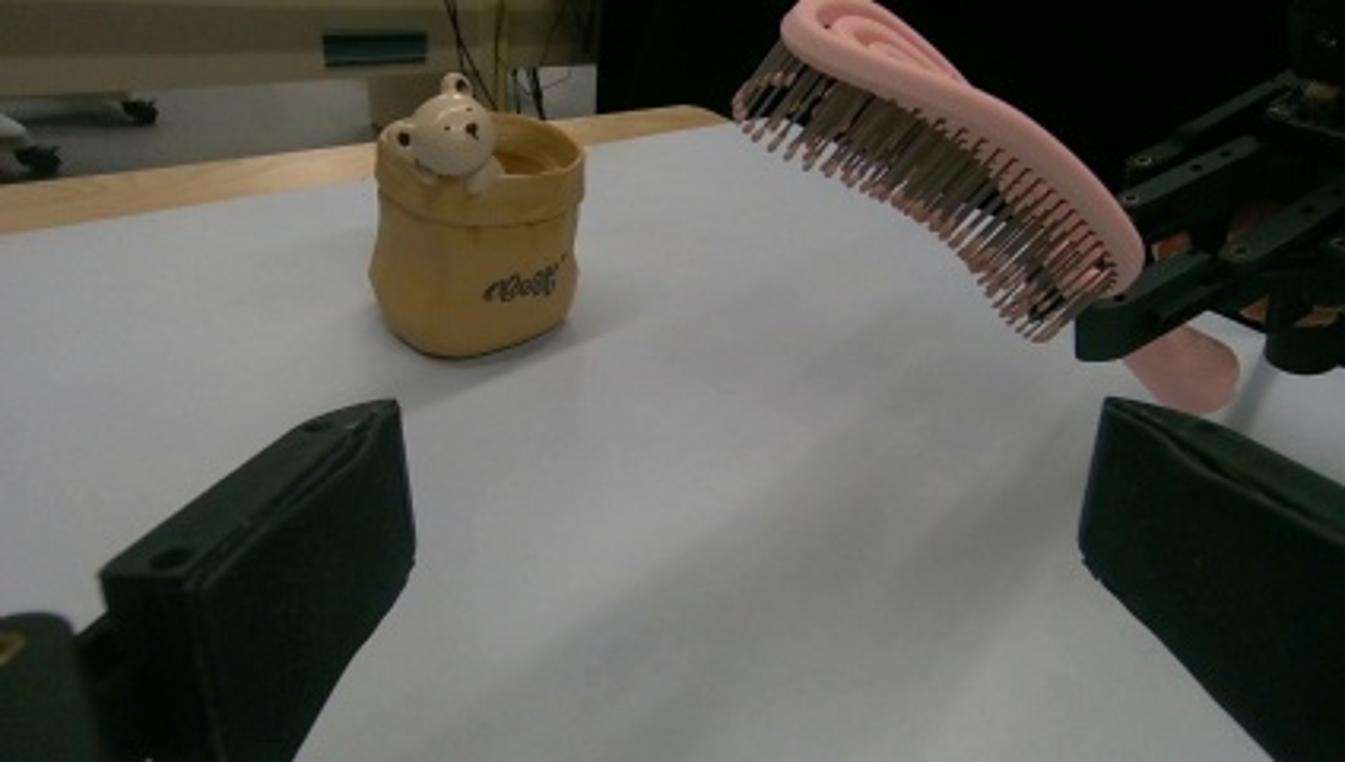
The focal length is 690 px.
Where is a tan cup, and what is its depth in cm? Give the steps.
Position in the image: (474, 268)
Endpoints: (378, 228), (571, 240)
Size in the image = sqrt((571 - 378)^2 + (240 - 228)^2) = 193 px
True size: about 7.3 cm
Depth = focal length * true size / size in the image = 690 * 7.3 / 193 = 26.1 cm
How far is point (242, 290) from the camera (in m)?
0.291
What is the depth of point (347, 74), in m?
1.376
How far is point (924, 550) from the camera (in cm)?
24.7
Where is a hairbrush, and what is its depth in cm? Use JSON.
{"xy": [858, 103], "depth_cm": 14.7}
